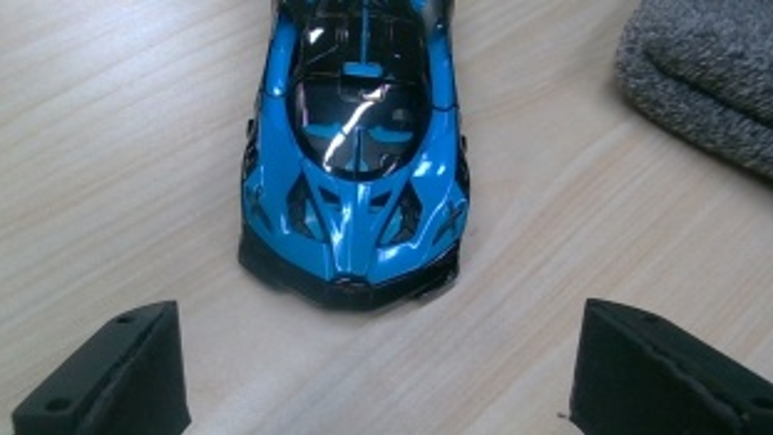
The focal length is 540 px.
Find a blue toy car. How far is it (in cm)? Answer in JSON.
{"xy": [354, 167], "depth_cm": 15.7}
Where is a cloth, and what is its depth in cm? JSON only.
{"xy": [734, 68], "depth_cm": 18.5}
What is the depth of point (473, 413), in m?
0.152
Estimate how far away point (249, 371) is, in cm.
15.4
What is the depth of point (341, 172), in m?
0.156
